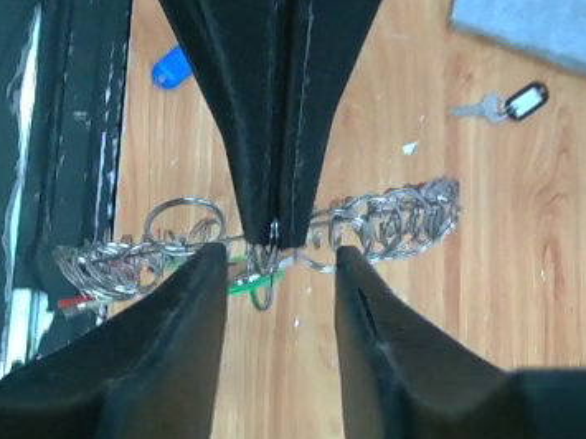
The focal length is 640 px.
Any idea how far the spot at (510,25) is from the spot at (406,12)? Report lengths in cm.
8.9
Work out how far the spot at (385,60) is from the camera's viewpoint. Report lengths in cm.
51.9
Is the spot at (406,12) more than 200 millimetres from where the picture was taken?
Yes
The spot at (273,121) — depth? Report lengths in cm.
13.4
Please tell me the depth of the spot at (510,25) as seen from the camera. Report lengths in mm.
527
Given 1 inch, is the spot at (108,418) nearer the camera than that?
No
